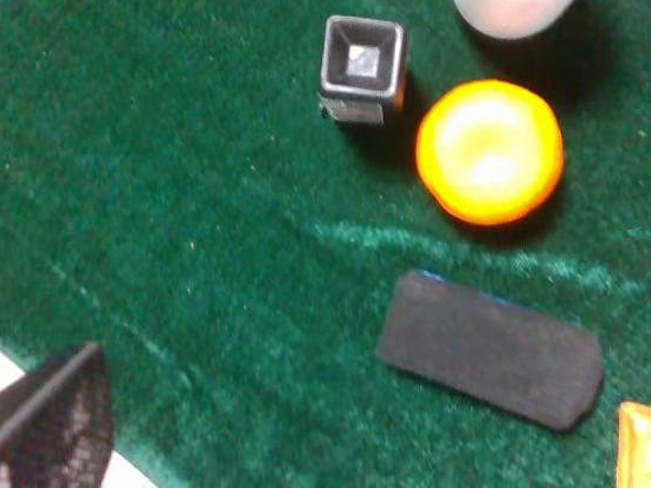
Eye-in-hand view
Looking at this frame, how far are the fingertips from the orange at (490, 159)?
It's 250 mm.

